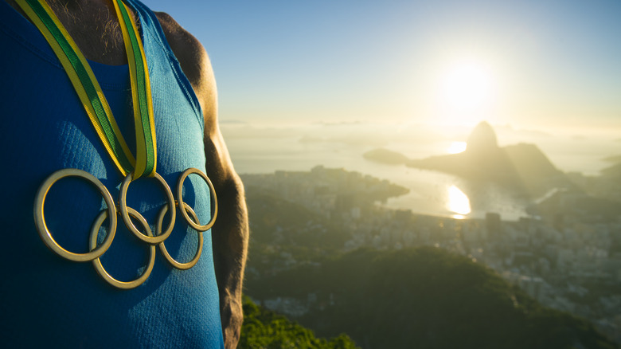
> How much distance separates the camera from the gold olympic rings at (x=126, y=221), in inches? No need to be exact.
~22 inches
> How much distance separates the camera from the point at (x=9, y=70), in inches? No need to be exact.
~21 inches
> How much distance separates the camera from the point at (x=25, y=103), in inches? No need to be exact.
~21 inches
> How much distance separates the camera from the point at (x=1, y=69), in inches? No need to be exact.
~21 inches
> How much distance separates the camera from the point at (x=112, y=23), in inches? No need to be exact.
~27 inches
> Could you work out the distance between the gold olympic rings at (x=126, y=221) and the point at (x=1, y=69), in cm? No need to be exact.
~25 centimeters
